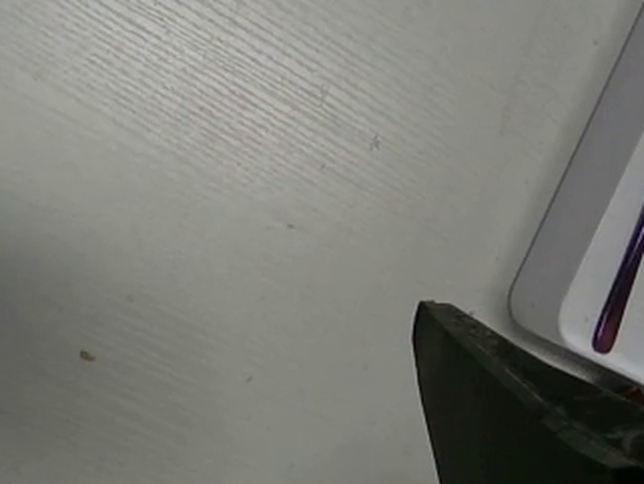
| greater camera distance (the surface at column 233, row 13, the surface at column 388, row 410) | The surface at column 388, row 410 |
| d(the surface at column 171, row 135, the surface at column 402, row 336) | 14.0 centimetres |
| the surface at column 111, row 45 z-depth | 30.4 centimetres |
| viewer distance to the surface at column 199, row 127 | 32.2 centimetres |
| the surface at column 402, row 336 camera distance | 36.9 centimetres |
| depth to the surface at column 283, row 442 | 35.6 centimetres |
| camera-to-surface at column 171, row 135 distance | 31.8 centimetres |
